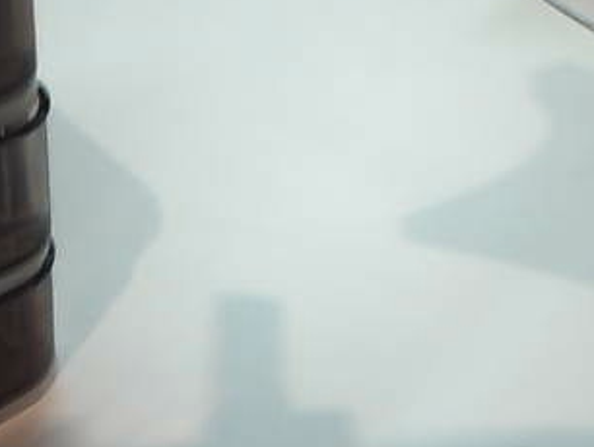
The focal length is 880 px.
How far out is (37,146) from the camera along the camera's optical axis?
209mm

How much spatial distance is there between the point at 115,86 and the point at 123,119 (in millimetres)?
24

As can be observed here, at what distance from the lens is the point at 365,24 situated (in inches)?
17.82

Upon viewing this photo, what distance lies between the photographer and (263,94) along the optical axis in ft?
1.296

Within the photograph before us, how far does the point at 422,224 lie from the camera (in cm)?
34.0

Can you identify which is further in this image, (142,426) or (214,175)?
(214,175)

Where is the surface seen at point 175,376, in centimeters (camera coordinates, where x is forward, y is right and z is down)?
(27.8, -3.7, 4.6)

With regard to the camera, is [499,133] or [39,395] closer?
[39,395]

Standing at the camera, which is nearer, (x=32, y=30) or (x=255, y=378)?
(x=32, y=30)

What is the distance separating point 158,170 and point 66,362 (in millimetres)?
95

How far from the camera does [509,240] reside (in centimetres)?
33.9

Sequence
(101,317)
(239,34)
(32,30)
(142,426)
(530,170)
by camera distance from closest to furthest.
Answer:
1. (32,30)
2. (142,426)
3. (101,317)
4. (530,170)
5. (239,34)

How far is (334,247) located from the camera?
32.6cm

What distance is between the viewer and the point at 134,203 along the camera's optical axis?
33.3 centimetres

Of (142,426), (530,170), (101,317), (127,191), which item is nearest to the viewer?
(142,426)

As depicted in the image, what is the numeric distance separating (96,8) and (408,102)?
6.37 inches

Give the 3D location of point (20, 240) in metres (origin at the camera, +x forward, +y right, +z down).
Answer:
(0.223, -0.068, 0.004)

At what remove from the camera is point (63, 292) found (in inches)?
11.74

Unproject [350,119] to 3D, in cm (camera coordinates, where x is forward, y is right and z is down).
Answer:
(38.8, 2.4, -4.6)

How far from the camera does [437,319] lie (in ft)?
1.000

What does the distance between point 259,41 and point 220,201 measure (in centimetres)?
12.1

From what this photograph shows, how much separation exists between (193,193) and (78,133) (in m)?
0.058

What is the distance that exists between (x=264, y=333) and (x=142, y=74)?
0.513 feet
